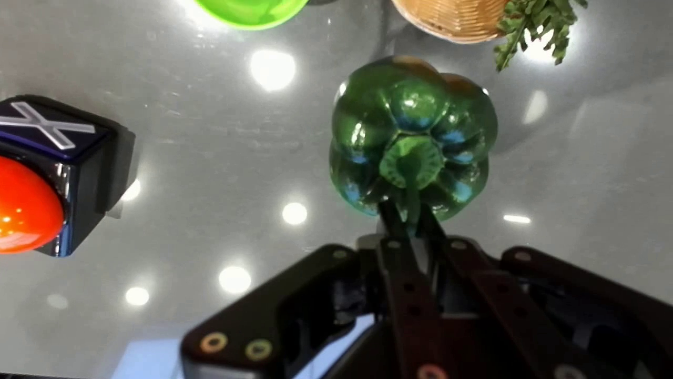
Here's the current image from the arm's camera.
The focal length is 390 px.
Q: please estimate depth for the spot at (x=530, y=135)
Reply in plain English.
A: The camera sees the spot at (x=530, y=135) at a depth of 39.2 cm.
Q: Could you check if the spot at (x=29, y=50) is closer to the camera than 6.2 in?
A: no
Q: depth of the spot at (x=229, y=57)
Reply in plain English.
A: Seen from the camera, the spot at (x=229, y=57) lies at a depth of 34.6 cm.
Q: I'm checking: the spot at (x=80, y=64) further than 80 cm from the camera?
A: no
